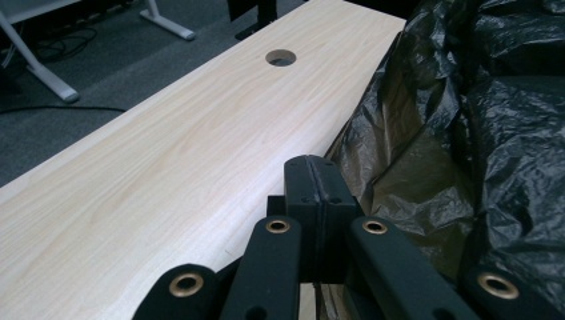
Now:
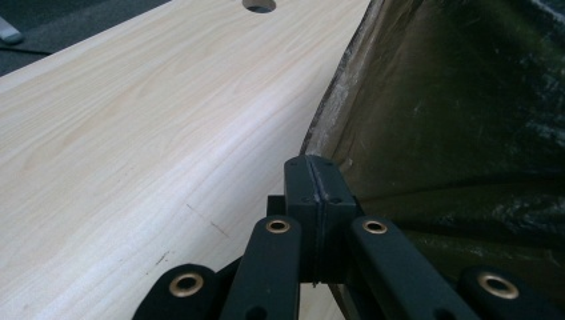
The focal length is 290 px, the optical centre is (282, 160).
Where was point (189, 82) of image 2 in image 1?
[223, 136]
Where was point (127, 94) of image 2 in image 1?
[170, 151]
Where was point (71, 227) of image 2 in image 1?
[128, 274]
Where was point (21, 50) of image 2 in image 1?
[78, 106]
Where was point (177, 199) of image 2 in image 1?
[217, 245]
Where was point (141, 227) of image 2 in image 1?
hidden
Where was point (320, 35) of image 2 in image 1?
[338, 81]
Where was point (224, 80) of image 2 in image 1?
[253, 132]
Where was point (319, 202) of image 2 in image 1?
on the gripper
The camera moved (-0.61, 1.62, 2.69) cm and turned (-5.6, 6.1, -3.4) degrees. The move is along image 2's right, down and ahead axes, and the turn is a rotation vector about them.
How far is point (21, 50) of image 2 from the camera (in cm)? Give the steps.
In image 1: (78, 106)
Lens distortion: small
With the camera's turn undone = (78, 106) rotated by (5.6, -6.1, 3.4) degrees = (26, 55)
Disparity in x = 26 - 21 = 5 px, too small to triangulate
Estimated depth ≈ 123.2 cm
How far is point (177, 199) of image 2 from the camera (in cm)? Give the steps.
In image 1: (217, 245)
Lens distortion: small
With the camera's turn undone = (217, 245) rotated by (5.6, -6.1, 3.4) degrees = (181, 212)
Disparity in y = 212 - 199 = 13 px
Pixels from centre = 212 - 160 = 52 px
Depth = (focal length · move down - pixels from centre · move ahead) / disparity = (290 · 1.62 - 52 · 2.69) / 13 = (469.8 - 139.88) / 13 = 329.92 / 13 = 25.4 cm
